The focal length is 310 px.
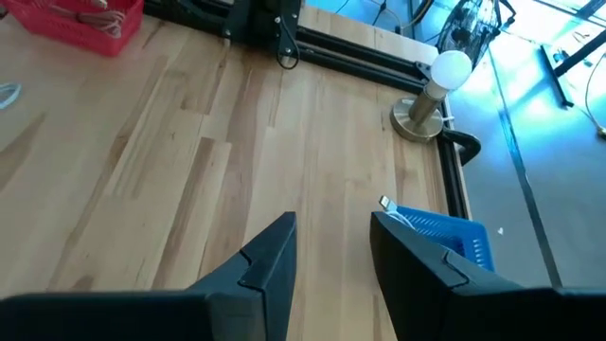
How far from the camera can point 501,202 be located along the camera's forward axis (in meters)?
1.829

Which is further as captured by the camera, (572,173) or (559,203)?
(572,173)

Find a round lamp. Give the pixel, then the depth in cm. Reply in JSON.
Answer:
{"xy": [435, 95], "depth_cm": 50.3}

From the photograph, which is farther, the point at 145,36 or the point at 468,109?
the point at 468,109

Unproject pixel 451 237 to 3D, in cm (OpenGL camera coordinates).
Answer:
(21.6, -10.1, -46.3)

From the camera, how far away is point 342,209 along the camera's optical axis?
1.489ft

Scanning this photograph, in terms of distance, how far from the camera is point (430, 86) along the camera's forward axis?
0.499 metres

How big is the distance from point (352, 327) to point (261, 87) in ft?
1.280

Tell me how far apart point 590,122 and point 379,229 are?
3.426 meters

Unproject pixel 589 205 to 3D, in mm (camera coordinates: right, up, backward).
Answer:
(1875, -229, -2028)

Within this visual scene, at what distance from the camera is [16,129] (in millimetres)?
375

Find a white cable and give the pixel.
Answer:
[402,217]

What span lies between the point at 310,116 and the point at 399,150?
16.9cm

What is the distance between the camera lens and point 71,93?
41.8 centimetres

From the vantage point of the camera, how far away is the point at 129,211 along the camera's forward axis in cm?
36.7

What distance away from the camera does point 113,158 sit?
392mm

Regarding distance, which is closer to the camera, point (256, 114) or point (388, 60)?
point (256, 114)

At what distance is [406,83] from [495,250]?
4.708 feet

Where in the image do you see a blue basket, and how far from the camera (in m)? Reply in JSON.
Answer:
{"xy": [443, 233], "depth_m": 0.456}

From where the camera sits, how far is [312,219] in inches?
17.03
